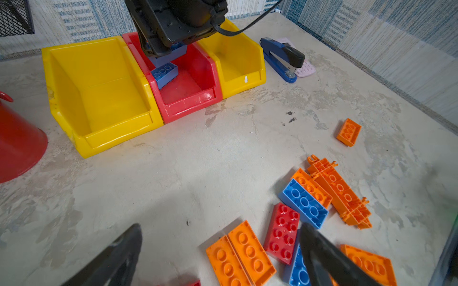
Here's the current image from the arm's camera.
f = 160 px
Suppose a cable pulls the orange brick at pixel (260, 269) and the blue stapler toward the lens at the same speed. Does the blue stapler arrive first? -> no
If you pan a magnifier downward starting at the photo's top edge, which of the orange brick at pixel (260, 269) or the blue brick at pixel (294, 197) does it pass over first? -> the blue brick
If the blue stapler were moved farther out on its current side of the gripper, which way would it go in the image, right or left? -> right
